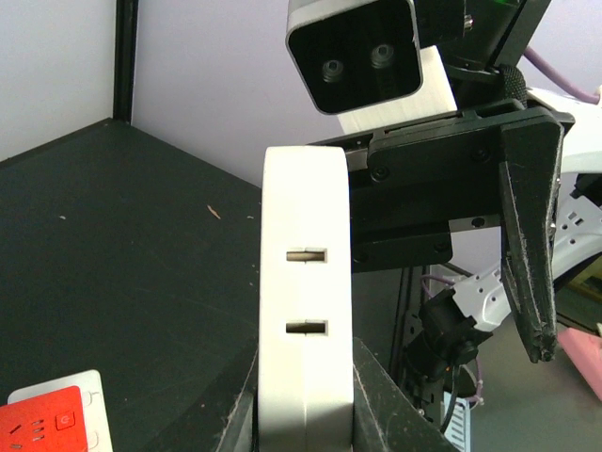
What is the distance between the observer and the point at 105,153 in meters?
0.717

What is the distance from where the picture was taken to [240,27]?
69.6 centimetres

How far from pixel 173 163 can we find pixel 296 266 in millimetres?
756

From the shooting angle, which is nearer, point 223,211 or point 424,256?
point 424,256

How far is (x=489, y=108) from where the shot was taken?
15.2 centimetres

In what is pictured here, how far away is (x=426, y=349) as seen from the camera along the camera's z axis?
1.762 feet

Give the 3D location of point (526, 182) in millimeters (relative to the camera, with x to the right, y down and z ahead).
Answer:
(73, -15, 120)

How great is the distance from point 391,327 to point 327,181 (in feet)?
1.968

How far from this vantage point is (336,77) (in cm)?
13.8

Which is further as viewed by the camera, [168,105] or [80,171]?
[168,105]

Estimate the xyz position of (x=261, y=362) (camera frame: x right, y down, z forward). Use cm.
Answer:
(-0.8, 2.7, 7.4)

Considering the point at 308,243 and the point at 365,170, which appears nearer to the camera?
the point at 308,243

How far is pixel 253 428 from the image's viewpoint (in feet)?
0.252

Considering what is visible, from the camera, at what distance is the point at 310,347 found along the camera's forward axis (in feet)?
0.244

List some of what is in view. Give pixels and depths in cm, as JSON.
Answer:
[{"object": "red block", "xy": [40, 428], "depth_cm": 29.7}, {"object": "white block", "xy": [307, 282], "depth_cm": 7.7}]

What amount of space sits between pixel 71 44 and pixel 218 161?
1.127ft

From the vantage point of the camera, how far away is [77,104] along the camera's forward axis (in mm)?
733

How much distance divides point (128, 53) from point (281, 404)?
0.884 m
